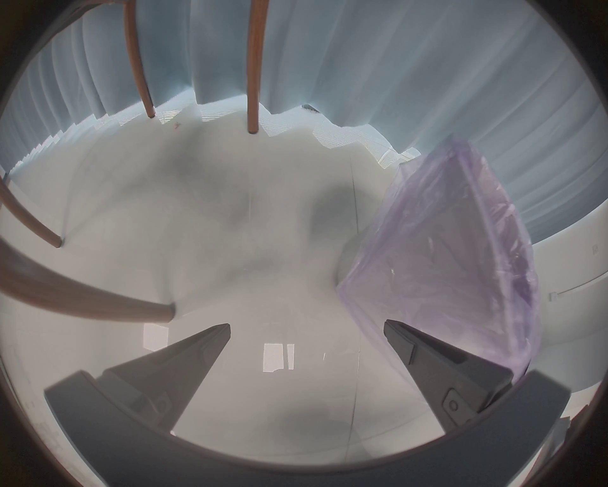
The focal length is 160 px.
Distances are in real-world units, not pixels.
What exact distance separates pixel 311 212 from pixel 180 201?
0.253m

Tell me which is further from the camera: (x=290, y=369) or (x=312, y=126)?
(x=312, y=126)

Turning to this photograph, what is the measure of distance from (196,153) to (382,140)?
54.4 centimetres

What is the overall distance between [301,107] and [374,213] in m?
0.400

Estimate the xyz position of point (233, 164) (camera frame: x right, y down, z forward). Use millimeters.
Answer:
(-148, -166, 305)

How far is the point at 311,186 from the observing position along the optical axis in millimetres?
333

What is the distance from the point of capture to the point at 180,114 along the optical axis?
31.4cm

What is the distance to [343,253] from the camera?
30.4cm

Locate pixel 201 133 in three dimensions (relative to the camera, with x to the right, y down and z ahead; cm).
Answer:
(-25.2, -27.2, 31.1)

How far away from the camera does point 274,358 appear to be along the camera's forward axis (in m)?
0.225

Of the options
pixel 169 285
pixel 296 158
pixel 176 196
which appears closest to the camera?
pixel 169 285

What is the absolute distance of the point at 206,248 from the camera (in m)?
0.249

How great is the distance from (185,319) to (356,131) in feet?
2.085

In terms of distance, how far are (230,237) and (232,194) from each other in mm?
86

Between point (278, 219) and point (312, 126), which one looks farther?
point (312, 126)

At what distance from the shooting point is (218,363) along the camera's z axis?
203 millimetres

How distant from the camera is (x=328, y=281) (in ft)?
0.924

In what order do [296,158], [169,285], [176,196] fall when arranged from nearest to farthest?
1. [169,285]
2. [176,196]
3. [296,158]

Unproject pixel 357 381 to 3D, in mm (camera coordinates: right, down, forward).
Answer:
(96, 250, 237)

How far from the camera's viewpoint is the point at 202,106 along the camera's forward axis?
341mm

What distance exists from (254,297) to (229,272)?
0.186 ft

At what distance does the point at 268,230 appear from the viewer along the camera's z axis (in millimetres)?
284

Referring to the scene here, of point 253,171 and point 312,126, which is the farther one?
point 312,126
